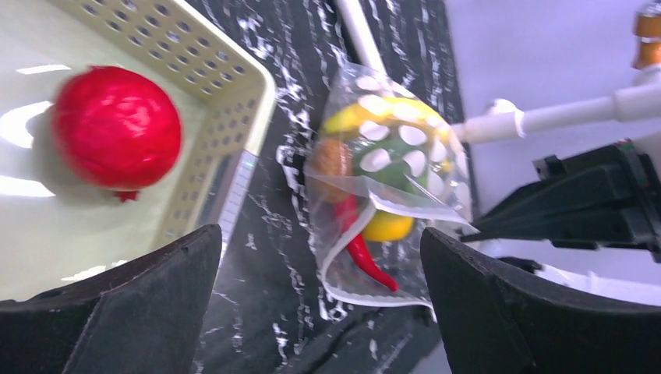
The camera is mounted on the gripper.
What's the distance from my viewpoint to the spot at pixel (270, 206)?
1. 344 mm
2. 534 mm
1
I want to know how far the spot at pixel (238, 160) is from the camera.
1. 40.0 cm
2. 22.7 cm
2
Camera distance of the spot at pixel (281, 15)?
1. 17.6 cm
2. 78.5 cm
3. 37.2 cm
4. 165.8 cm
3
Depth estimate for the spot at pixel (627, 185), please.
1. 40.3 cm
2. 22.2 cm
2
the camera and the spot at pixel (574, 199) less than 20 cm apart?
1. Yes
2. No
2
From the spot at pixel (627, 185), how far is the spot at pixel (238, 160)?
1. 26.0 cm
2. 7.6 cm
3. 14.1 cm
1
